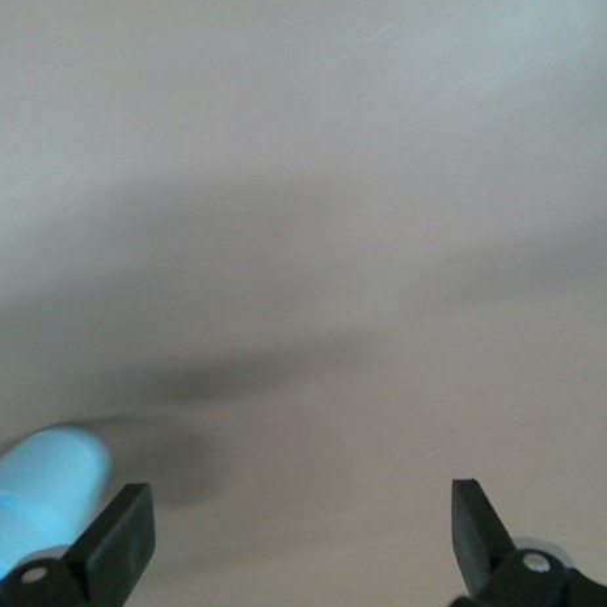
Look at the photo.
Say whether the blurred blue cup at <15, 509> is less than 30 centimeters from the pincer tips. Yes
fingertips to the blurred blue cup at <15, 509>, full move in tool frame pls 15.4 centimeters to the left / 5.7 centimeters down / 8.9 centimeters forward
